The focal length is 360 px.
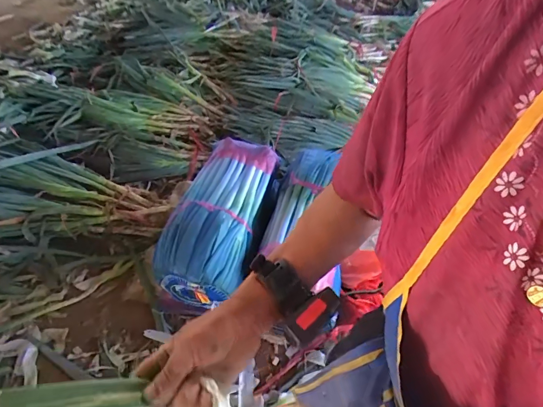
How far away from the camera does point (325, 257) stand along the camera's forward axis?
41.4 centimetres

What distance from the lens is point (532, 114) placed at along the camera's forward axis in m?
0.177

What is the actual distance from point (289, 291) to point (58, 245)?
136.4 centimetres

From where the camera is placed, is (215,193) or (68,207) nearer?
(215,193)

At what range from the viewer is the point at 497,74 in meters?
0.186

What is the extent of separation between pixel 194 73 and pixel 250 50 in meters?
0.425

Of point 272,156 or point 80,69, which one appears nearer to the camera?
point 272,156

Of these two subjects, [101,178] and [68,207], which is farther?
[101,178]

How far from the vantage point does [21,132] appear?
184.4 centimetres

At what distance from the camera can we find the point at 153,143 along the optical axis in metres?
1.828

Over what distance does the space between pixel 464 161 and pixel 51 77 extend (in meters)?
2.512

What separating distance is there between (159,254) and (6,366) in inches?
25.70

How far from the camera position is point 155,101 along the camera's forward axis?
201.9 cm

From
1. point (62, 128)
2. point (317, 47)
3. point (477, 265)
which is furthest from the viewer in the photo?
point (317, 47)

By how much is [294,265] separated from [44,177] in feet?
4.914

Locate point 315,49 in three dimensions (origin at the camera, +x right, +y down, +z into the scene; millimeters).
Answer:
(284, -992, 2309)

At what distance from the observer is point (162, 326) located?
128.2 cm

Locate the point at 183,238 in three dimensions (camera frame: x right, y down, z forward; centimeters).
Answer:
(-26.4, 10.5, 107.3)

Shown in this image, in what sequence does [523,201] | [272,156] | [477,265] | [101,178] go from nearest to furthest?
[523,201] → [477,265] → [272,156] → [101,178]

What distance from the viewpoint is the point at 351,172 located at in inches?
12.96

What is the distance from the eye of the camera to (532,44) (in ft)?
0.568

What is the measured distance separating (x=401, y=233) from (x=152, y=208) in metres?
1.368

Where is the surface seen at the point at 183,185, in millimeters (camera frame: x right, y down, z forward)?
(-420, -86, 1715)
